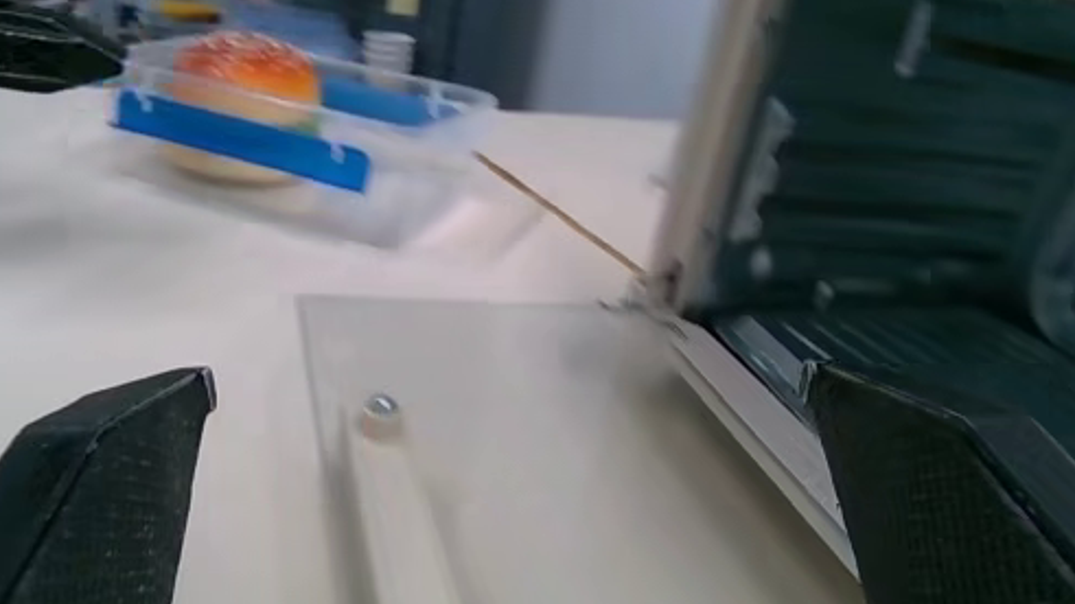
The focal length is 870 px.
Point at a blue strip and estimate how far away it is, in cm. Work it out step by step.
Pixel: (257, 143)
Opposite edges: (119, 105), (369, 173)
Span in pixels = sqrt((369 - 119)^2 + (173 - 105)^2) = 259 px
Physical span: about 13.4 cm
Distance = focal length * physical span / span in pixels = 870 * 13.4 / 259 = 45.0 cm
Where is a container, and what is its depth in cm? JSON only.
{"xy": [379, 158], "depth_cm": 43.8}
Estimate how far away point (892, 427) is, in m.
0.083
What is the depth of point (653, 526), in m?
0.272
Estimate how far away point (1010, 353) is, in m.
0.360
